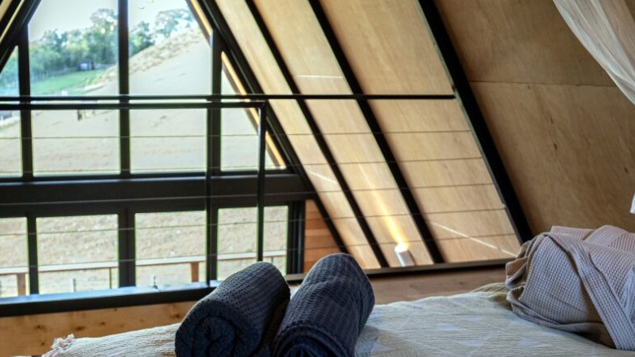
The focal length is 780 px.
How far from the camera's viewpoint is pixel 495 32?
3.20 metres

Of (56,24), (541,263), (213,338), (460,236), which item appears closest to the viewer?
(213,338)

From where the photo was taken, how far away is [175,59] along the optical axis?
20.2ft

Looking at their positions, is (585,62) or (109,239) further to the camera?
(109,239)

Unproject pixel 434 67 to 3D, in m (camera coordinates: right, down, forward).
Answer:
(0.53, -0.51, 3.69)

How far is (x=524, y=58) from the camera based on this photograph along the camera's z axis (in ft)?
10.4

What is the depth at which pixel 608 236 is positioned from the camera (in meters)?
2.02

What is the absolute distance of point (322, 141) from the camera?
18.0 ft

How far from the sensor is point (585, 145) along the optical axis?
319cm

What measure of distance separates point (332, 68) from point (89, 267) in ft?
8.51

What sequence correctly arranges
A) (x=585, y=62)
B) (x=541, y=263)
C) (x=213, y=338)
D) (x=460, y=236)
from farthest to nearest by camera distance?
(x=460, y=236) > (x=585, y=62) > (x=541, y=263) > (x=213, y=338)

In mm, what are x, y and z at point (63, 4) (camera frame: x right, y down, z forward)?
(-1902, -1302, 5653)

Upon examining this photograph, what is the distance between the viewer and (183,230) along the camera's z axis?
659 cm

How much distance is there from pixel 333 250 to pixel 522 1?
4036 millimetres

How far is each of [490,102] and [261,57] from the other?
2.47m

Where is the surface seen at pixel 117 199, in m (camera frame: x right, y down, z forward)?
(-1.57, 0.17, 5.97)

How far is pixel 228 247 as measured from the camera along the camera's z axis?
6.79 metres

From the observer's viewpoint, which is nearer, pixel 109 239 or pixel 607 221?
pixel 607 221

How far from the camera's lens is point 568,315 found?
5.91ft

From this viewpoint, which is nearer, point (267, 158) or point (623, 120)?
point (623, 120)

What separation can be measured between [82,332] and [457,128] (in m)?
1.96

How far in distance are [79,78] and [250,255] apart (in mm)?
2067

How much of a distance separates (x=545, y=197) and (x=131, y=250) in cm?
368
